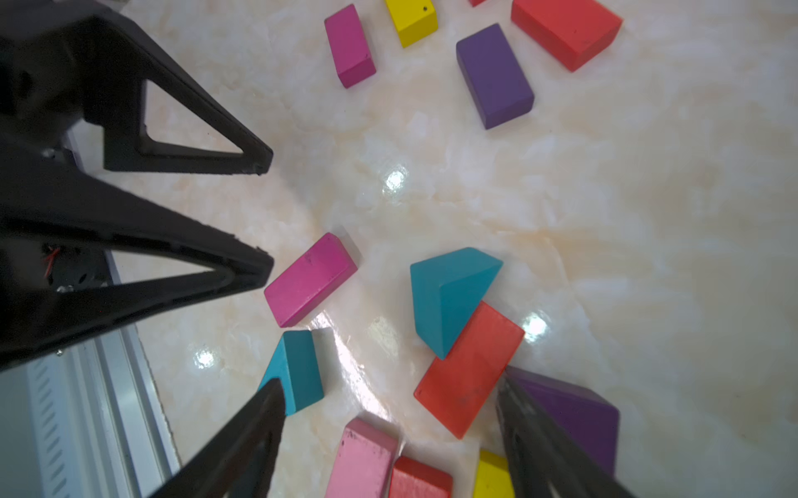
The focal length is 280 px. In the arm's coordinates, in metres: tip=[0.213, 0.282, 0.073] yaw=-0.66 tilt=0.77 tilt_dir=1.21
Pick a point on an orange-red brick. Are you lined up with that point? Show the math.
Orange-red brick: pixel (471, 371)
Going straight down, the gripper lands at: (424, 366)
Gap right in the image ≈ 0.026 m
Gap up in the image ≈ 0.000 m
Image right, in the arm's axes = (cos(yaw), sin(yaw)) = (cos(-0.66), sin(-0.66)) = (0.790, -0.613)
Image up, in the arm's axes = (-sin(yaw), cos(yaw)) = (0.613, 0.790)
Move = gap right * image right + gap up * image up = 0.026 * (0.790, -0.613) + 0.000 * (0.613, 0.790) = (0.021, -0.016) m
Target = tip + move = (0.213, 0.282) + (0.021, -0.016) = (0.234, 0.266) m
Length of the move = sqrt(0.021^2 + (-0.016)^2) = 0.026 m
Lined up (within 0.02 m)? 0.026 >= 0.02, so no
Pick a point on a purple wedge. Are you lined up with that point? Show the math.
Purple wedge: pixel (574, 409)
Going straight down, the gripper lands at: (424, 366)
Gap right in the image ≈ 0.066 m
Gap up in the image ≈ -0.008 m
Image right, in the arm's axes = (cos(yaw), sin(yaw)) = (cos(-0.66), sin(-0.66)) = (0.790, -0.613)
Image up, in the arm's axes = (-sin(yaw), cos(yaw)) = (0.613, 0.790)
Move = gap right * image right + gap up * image up = 0.066 * (0.790, -0.613) + (-0.008) * (0.613, 0.790) = (0.047, -0.047) m
Target = tip + move = (0.213, 0.282) + (0.047, -0.047) = (0.260, 0.235) m
Length of the move = sqrt(0.047^2 + (-0.047)^2) = 0.066 m
Lined up (within 0.02 m)? 0.066 >= 0.02, so no
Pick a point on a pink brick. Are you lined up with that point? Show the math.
Pink brick: pixel (365, 461)
Going straight down, the gripper lands at: (424, 366)
Gap right in the image ≈ -0.028 m
Gap up in the image ≈ -0.041 m
Image right, in the arm's axes = (cos(yaw), sin(yaw)) = (cos(-0.66), sin(-0.66)) = (0.790, -0.613)
Image up, in the arm's axes = (-sin(yaw), cos(yaw)) = (0.613, 0.790)
Move = gap right * image right + gap up * image up = -0.028 * (0.790, -0.613) + (-0.041) * (0.613, 0.790) = (-0.047, -0.015) m
Target = tip + move = (0.213, 0.282) + (-0.047, -0.015) = (0.166, 0.267) m
Length of the move = sqrt((-0.047)^2 + (-0.015)^2) = 0.049 m
Lined up (within 0.02 m)? 0.049 >= 0.02, so no
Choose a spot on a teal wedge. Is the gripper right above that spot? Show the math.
Teal wedge: pixel (297, 371)
Going straight down, the gripper lands at: (424, 366)
Gap right in the image ≈ -0.067 m
Gap up in the image ≈ -0.002 m
Image right, in the arm's axes = (cos(yaw), sin(yaw)) = (cos(-0.66), sin(-0.66)) = (0.790, -0.613)
Image up, in the arm's axes = (-sin(yaw), cos(yaw)) = (0.613, 0.790)
Move = gap right * image right + gap up * image up = -0.067 * (0.790, -0.613) + (-0.002) * (0.613, 0.790) = (-0.054, 0.039) m
Target = tip + move = (0.213, 0.282) + (-0.054, 0.039) = (0.159, 0.321) m
Length of the move = sqrt((-0.054)^2 + 0.039^2) = 0.067 m
Lined up (within 0.02 m)? 0.067 >= 0.02, so no
